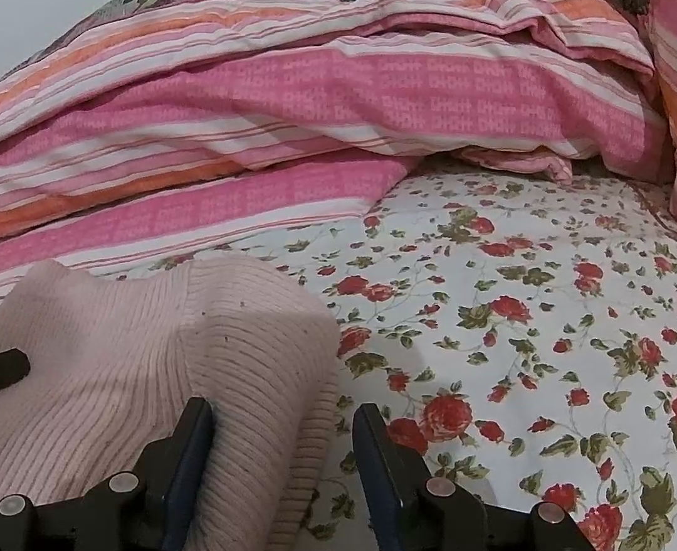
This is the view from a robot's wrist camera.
The difference in camera distance, the point at <407, 228> minus the point at <607, 408>, is 0.15 m.
Looking through the camera, the point at <577, 484> is about 0.10 m away.
From where the picture was taken, the point at <325, 489> is about 0.11 m away.
In camera coordinates, the point at <440, 520> has a depth of 0.07 m.
A string stretched from the point at <407, 228> to the point at <546, 526> would measure 0.23 m.
